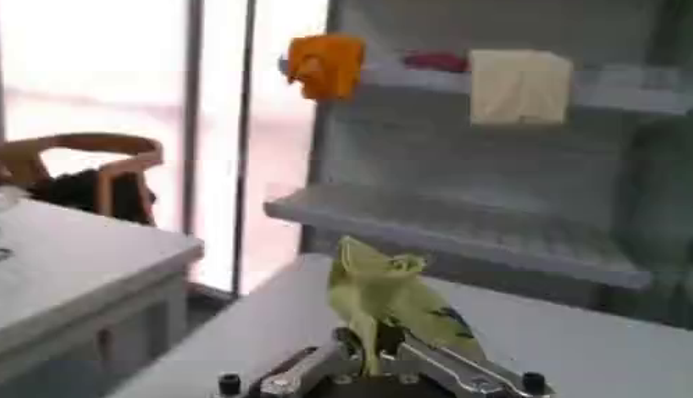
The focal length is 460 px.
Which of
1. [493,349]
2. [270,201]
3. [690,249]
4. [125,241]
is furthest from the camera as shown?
[270,201]

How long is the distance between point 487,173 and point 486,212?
125 mm

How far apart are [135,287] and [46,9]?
85.92 inches

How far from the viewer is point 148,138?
2.048m

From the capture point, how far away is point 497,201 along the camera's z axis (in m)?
1.384

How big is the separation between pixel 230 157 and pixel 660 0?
1521 mm

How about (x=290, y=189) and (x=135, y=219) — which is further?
(x=135, y=219)

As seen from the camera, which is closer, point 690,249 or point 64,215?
point 64,215

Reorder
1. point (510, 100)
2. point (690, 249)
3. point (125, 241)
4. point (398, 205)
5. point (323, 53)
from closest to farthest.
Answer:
point (125, 241), point (690, 249), point (510, 100), point (323, 53), point (398, 205)

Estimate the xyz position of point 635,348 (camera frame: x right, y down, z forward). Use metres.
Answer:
(0.304, 0.158, 0.477)

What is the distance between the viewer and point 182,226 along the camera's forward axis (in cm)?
205.7

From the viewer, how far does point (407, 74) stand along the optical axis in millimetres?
1059

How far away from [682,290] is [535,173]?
0.557m

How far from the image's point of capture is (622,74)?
1.120 meters

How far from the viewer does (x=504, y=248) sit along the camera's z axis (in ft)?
3.419

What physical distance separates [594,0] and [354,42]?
2.285 feet

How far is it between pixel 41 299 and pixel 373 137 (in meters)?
1.131

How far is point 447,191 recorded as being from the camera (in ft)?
4.660

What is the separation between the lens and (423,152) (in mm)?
1423

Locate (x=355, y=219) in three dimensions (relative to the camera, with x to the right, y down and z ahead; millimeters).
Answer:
(22, 51, 1140)

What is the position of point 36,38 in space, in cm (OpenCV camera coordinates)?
(-146.2, -75.7, 216.6)

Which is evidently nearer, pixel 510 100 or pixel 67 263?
pixel 67 263

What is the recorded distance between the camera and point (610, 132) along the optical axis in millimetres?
1266
